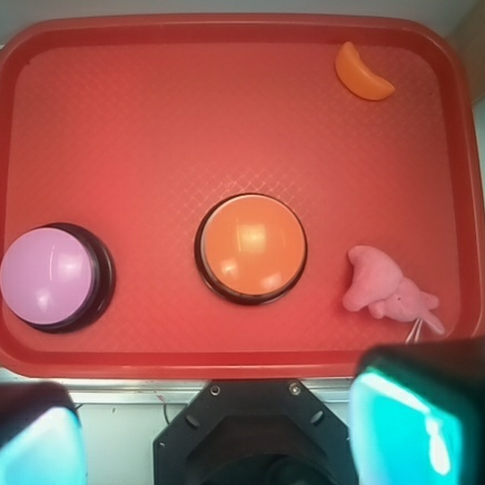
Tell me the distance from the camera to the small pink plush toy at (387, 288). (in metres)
~0.281 metres
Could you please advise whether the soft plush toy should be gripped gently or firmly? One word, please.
Gently
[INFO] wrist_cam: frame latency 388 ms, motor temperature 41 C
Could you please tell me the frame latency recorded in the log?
The frame latency recorded is 388 ms.
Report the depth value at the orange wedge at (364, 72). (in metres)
~0.303 metres
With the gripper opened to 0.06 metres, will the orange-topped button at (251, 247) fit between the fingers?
No
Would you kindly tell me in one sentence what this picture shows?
A red tray seen from above holds two round dome-topped buttons, one purple and one orange, along with a pink soft toy and an orange wedge-shaped item, with parts of a gripper at the bottom edge.
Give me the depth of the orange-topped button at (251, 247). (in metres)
~0.263 metres
